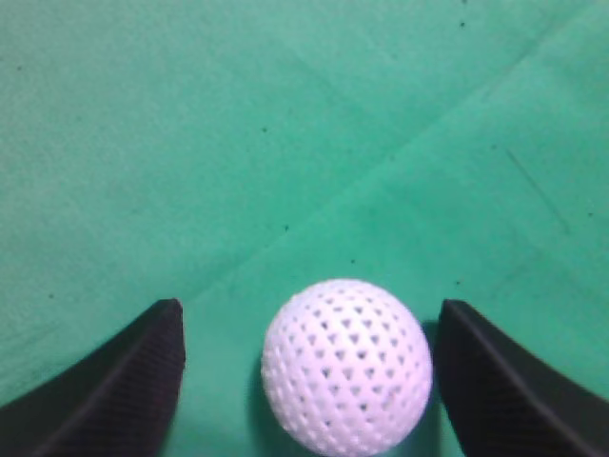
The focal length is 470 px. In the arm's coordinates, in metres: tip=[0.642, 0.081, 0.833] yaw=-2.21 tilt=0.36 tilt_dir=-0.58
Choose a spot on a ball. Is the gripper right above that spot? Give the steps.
Ball: at (346, 364)
Where the gripper would land: (313, 336)
Gap right in the image: about 0.008 m
Gap up in the image: about 0.001 m
Image right, in the arm's axes = (cos(yaw), sin(yaw)) = (cos(-2.21), sin(-2.21)) = (-0.597, -0.803)
Image up, in the arm's axes = (-sin(yaw), cos(yaw)) = (0.803, -0.597)
Move = gap right * image right + gap up * image up = 0.008 * (-0.597, -0.803) + 0.001 * (0.803, -0.597) = (-0.004, -0.007) m
Target = tip + move = (0.642, 0.081) + (-0.004, -0.007) = (0.638, 0.074) m
Length of the move = sqrt((-0.004)^2 + (-0.007)^2) = 0.008 m
Lined up (within 0.02 m)? 0.008 < 0.02, so yes
